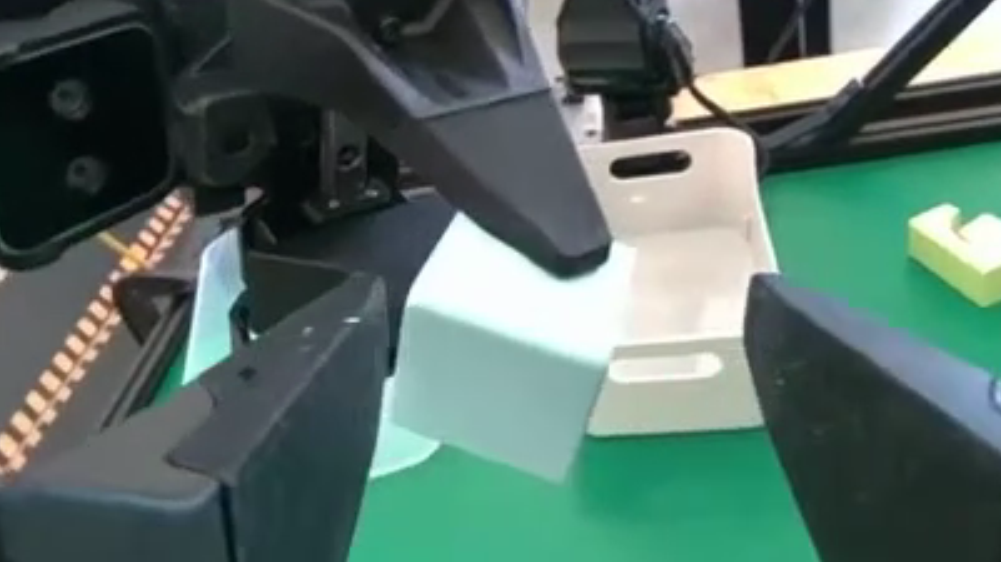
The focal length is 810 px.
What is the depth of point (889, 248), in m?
0.529
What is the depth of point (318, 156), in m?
0.197
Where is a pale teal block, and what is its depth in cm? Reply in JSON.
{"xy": [507, 330], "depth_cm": 12.3}
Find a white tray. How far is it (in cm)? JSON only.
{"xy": [685, 216], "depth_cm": 58.0}
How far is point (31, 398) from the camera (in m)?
1.953
